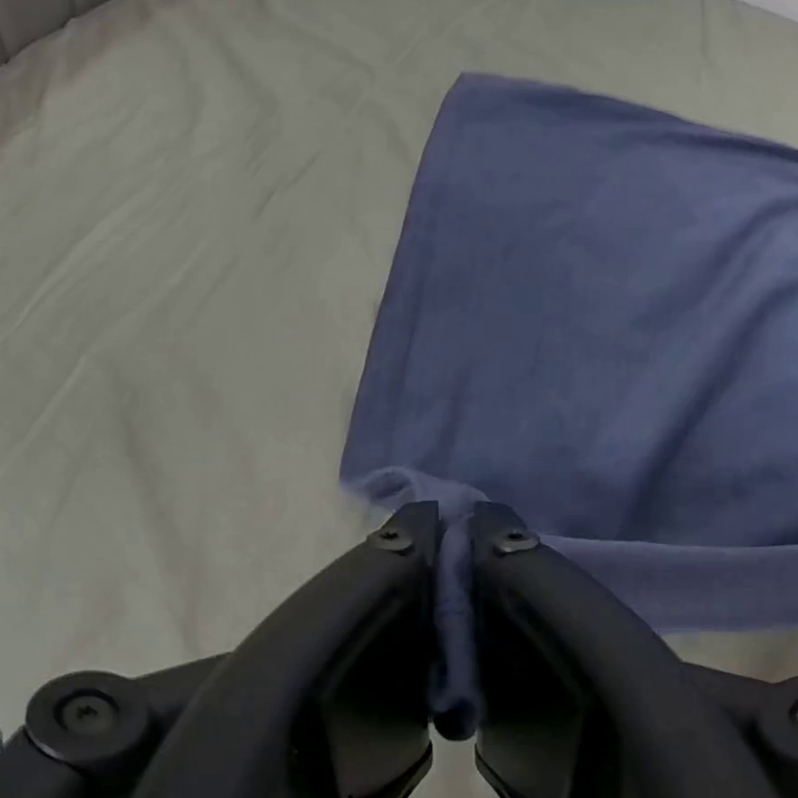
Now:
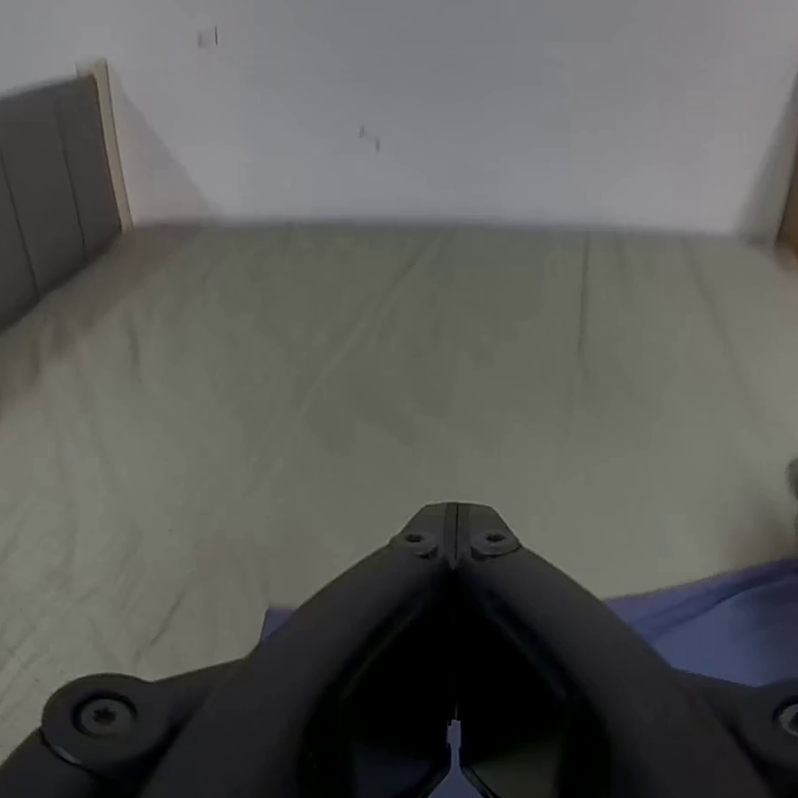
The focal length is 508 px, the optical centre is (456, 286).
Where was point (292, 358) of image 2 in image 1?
[428, 3]
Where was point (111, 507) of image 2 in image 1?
[238, 88]
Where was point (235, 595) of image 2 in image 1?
[383, 146]
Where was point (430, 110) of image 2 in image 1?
out of view
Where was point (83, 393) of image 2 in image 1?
[200, 21]
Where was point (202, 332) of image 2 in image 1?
out of view
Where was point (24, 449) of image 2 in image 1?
[133, 62]
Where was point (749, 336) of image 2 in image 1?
out of view
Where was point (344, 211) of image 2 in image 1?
out of view
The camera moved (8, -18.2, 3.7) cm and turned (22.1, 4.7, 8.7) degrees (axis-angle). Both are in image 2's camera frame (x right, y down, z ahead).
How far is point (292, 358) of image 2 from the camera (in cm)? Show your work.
Match in image 1: (428, 3)
Lens distortion: too large to triangulate
Estimated depth ≈ 58.3 cm
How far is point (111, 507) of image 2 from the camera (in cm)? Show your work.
Match in image 1: (238, 88)
Lens distortion: too large to triangulate
Estimated depth ≈ 36.2 cm
